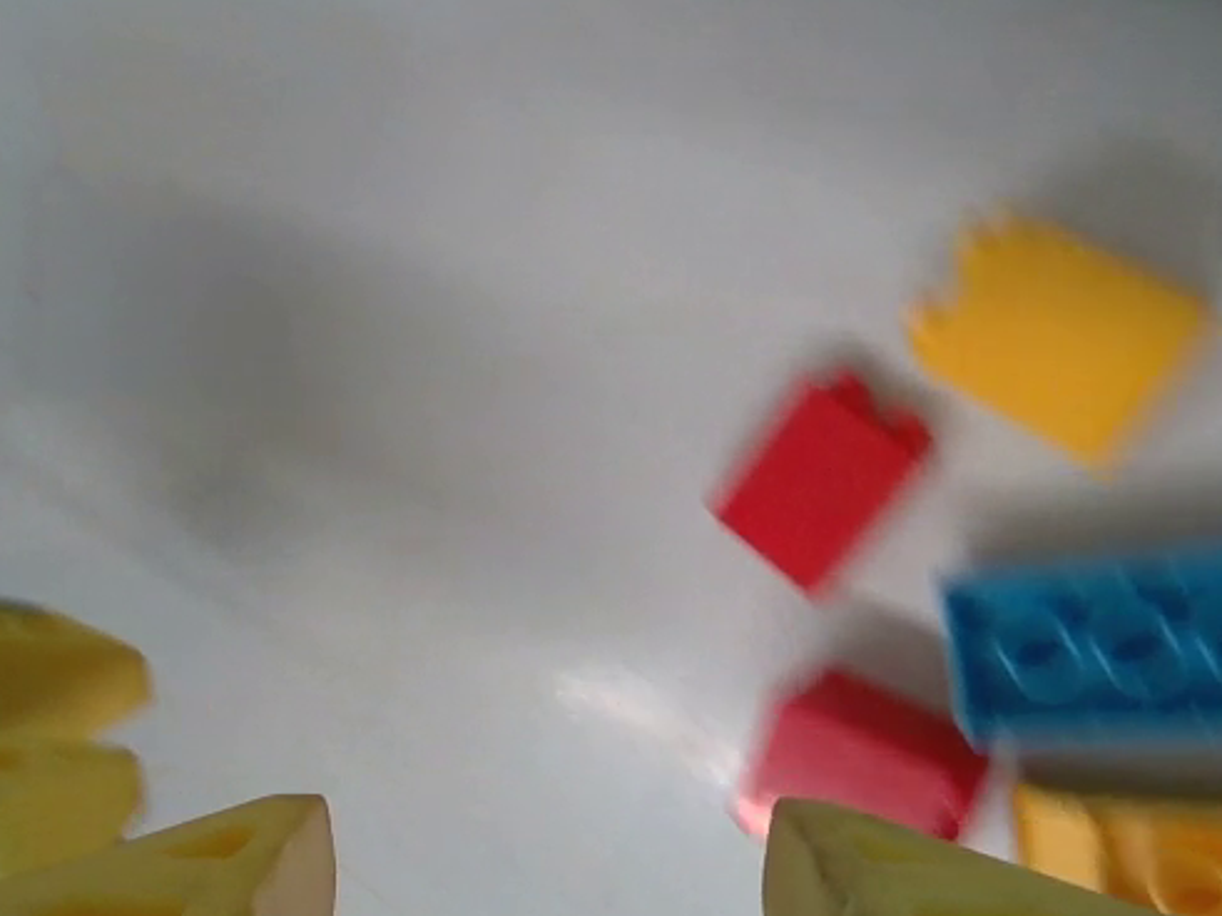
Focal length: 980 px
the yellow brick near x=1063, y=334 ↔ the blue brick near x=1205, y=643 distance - 6.0 cm
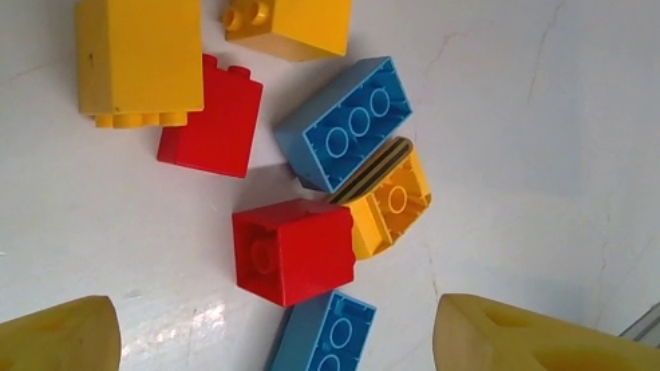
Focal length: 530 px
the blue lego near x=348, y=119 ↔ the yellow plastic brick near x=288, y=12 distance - 5.8 cm
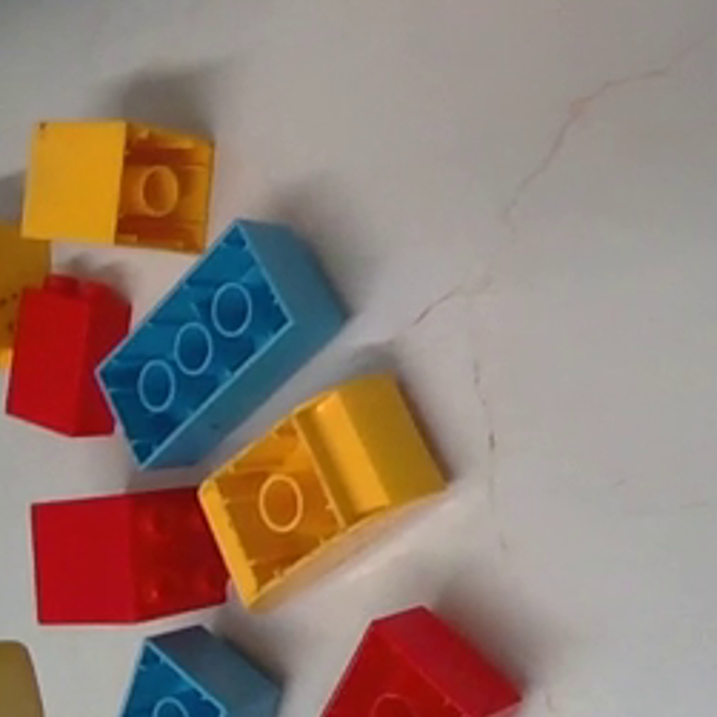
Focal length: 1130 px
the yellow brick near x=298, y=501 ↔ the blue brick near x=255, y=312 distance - 4.6 cm
